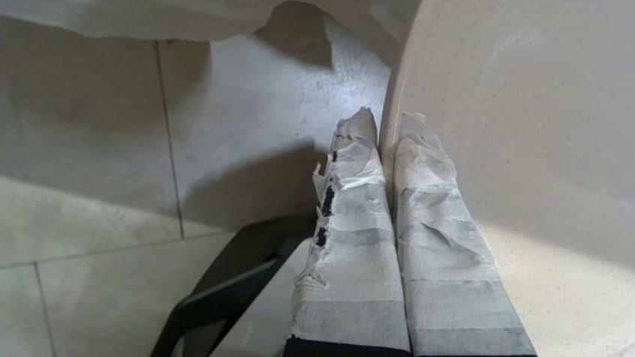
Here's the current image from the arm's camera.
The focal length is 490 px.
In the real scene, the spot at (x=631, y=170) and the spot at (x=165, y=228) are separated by twenty-three inches, point to point.
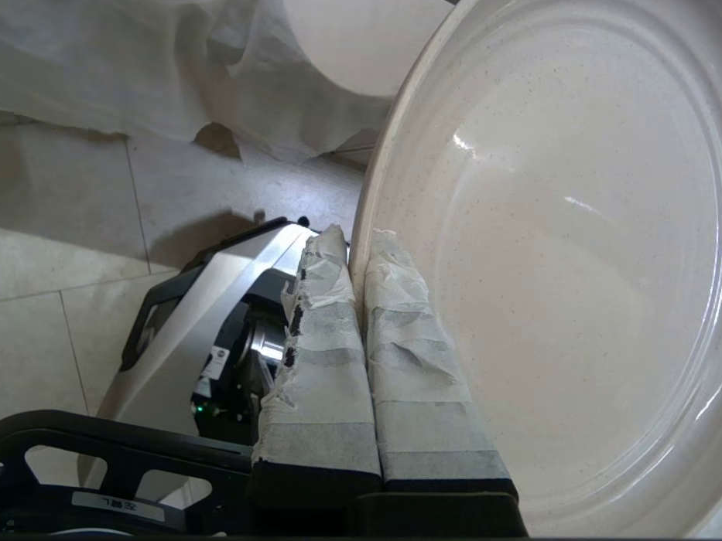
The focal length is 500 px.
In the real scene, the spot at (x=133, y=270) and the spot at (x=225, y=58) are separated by twenty-three inches, point to point.
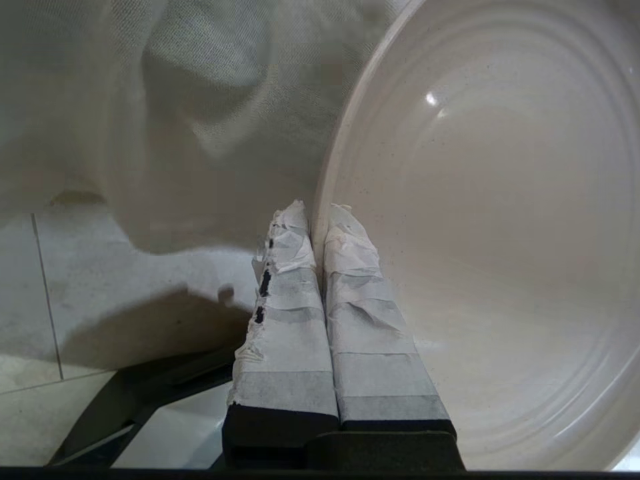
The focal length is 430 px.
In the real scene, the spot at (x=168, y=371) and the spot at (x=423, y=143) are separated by seventeen inches, point to point.
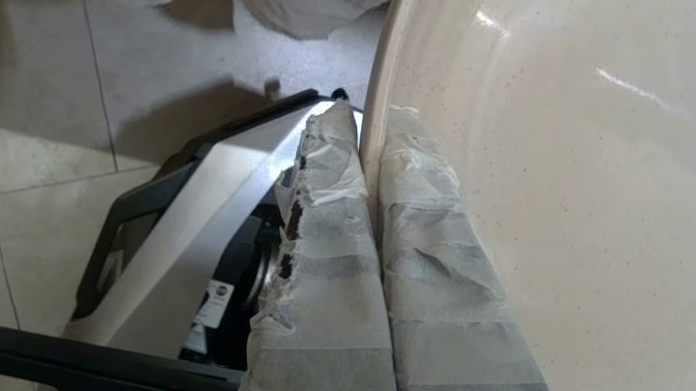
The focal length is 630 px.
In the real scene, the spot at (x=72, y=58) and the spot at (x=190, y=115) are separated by seven inches, point to point.
